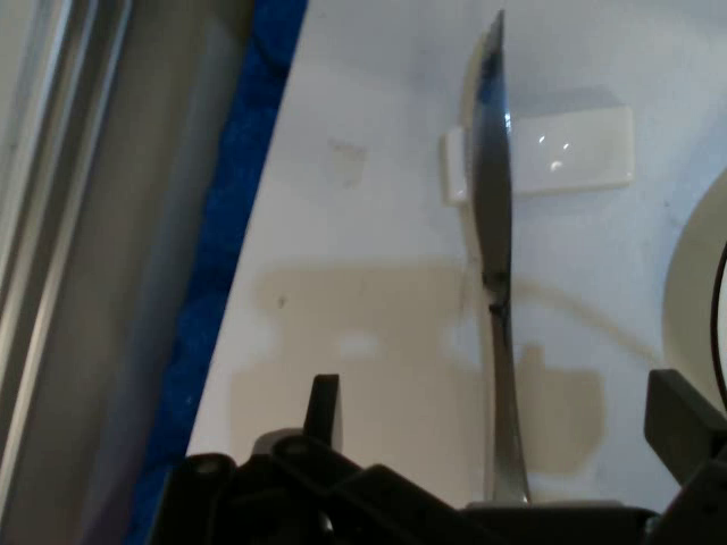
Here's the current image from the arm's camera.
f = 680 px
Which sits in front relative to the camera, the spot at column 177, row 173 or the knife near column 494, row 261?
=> the knife near column 494, row 261
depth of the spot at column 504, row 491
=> 11.7 inches
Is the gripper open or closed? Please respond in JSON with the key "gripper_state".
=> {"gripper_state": "open"}
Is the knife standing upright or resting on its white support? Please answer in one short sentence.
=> The knife is resting on its white support.
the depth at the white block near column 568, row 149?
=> 10.9 inches
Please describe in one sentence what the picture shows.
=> The picture shows a metal knife lying across a small white rectangular block on a white surface, with dark gripper fingers at the bottom, a blue strip to the left and a metallic edge beyond it.
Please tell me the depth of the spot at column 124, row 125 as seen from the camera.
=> 17.3 inches
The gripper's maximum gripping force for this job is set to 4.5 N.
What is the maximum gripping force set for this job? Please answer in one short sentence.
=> The maximum gripping force is set to 4.5 N.
